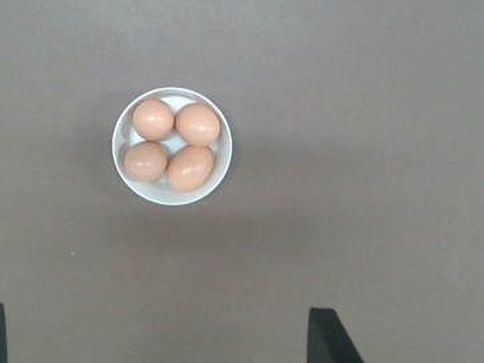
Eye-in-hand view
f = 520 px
Are my fingertips within 0.6 m of the orange-brown egg at [146, 160]?
Answer:
yes
Distance between end-effector fingertips and the bowl at [158, 191]? Answer in a sentence.
Answer:
The separation between the fingertips and the bowl at [158, 191] measures 0.368 m.
